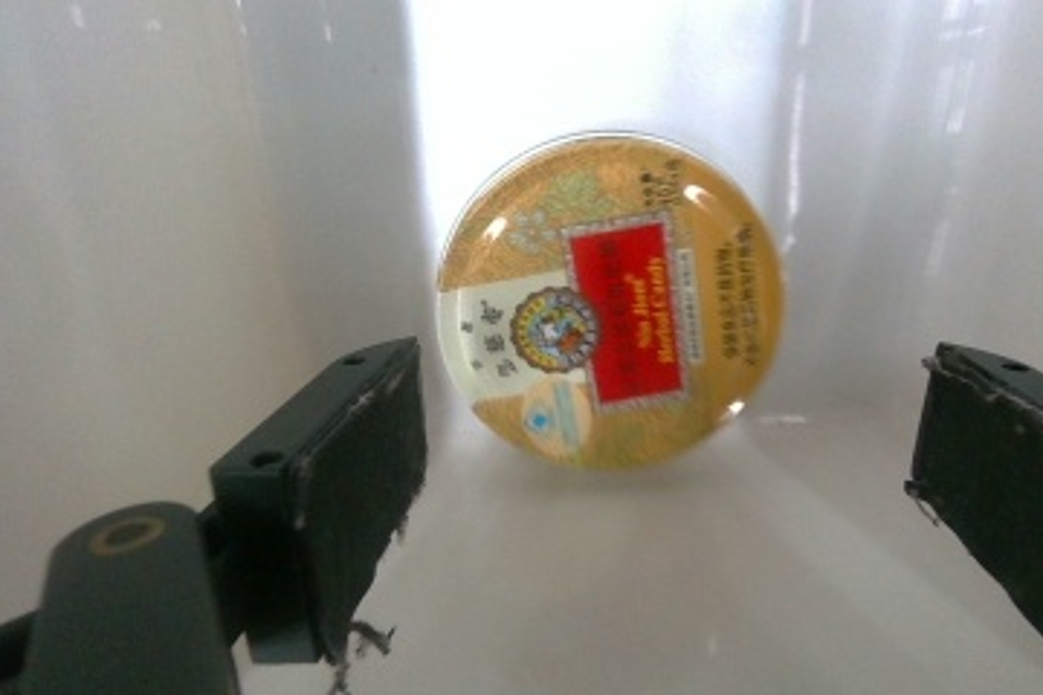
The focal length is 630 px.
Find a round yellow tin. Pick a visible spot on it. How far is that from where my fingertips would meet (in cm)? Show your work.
Where the fingertips would meet: at (657, 383), depth ≈ 11.2 cm
Round yellow tin: at (609, 282), depth ≈ 12.3 cm
Forward = object depth − fingertip depth = 12.3 − 11.2 = 1.1 cm
Right of the fingertips ≈ -0.8 cm
Down from the fingertips ≈ -1.9 cm
Distance = √(forward² + right² + down²) = √(1.1² + (-0.8)² + (-1.9)²) = 2.3 cm
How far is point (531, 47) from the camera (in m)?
0.134
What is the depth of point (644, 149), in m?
0.116
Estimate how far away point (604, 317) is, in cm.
12.5
